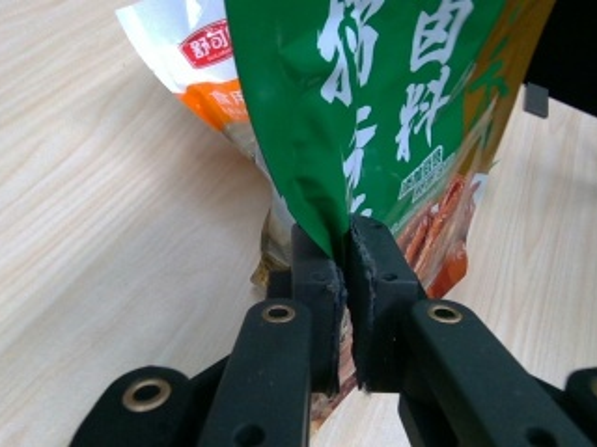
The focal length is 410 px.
Q1. I'd like to know the distance between the surface at x=71, y=103 and the surface at x=148, y=306. [cm] Digits only.
A1. 16.3

Q2. I'd like to know the distance between the surface at x=56, y=356 and the surface at x=131, y=49. [cm] Digits only.
A2. 24.0

Q3. I'd like to know the distance between the surface at x=517, y=189 and the surface at x=83, y=367. [cm] Digits only.
A3. 30.2

Q4. Need depth of the surface at x=83, y=367 from the camera. [cm] Digits only.
A4. 18.5

Q5. Could you estimate how far the surface at x=131, y=49 is from the camera? [cm] Digits only.
A5. 31.7

